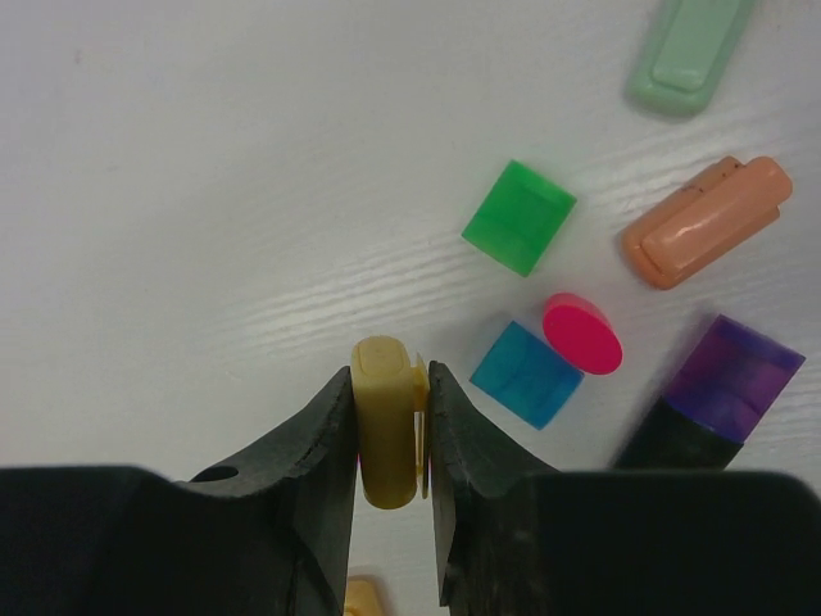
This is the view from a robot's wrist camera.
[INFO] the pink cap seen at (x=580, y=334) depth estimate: 6 in
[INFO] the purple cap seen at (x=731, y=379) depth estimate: 6 in
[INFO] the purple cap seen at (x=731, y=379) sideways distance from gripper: 4 in right
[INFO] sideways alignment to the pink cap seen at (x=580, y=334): 2 in right
